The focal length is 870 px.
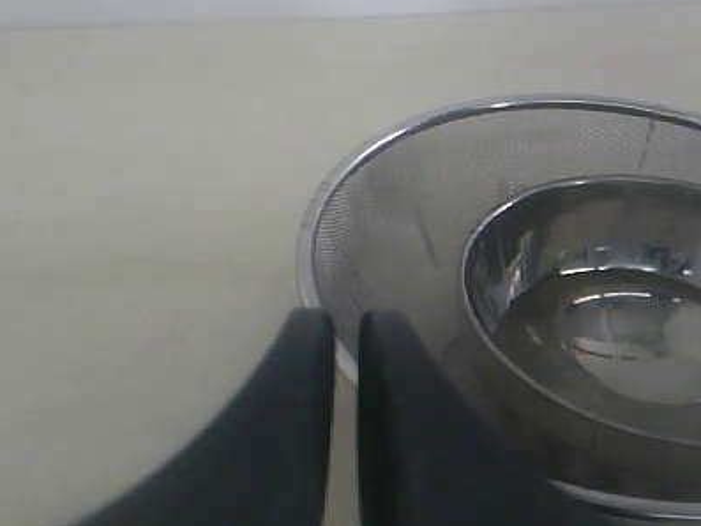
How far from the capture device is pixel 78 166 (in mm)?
509

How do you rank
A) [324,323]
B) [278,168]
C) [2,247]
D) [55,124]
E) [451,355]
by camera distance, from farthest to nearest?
[55,124] → [278,168] → [2,247] → [451,355] → [324,323]

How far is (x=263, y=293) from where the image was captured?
414mm

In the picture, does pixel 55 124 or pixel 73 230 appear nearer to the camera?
pixel 73 230

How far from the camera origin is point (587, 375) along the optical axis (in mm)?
314

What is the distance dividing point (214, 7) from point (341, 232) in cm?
38.2

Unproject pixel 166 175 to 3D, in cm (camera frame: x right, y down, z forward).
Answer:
(-10.6, -5.0, 49.8)

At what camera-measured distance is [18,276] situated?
0.43 metres

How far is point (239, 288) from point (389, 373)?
1.067 feet

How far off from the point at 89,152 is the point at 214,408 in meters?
0.23

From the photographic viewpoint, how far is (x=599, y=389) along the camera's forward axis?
0.31 m

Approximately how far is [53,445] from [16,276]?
0.11 meters

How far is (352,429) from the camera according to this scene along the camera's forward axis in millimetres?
119

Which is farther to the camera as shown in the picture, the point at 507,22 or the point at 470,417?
the point at 507,22

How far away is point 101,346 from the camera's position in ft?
1.28

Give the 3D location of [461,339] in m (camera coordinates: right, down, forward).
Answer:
(0.039, 0.027, 0.312)

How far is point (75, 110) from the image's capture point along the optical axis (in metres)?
0.56

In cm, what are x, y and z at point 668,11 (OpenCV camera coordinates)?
(25.2, -19.9, 67.4)

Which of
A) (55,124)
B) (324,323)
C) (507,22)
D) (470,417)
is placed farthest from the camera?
(507,22)

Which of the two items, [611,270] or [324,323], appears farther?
[611,270]

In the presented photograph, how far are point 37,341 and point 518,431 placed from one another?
0.22 m

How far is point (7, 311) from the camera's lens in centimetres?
41.0

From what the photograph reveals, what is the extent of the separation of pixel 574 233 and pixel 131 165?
272mm
